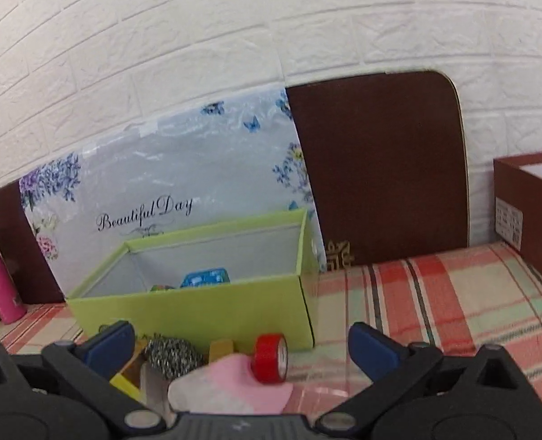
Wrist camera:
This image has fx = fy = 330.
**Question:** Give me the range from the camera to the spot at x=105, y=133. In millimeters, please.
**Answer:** 451

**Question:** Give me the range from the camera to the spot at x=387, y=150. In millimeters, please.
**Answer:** 392

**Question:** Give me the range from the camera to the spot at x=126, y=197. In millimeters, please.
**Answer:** 455

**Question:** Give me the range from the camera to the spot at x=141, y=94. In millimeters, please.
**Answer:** 426

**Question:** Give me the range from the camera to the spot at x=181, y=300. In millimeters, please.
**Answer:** 302

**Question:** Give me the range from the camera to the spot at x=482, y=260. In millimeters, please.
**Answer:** 357

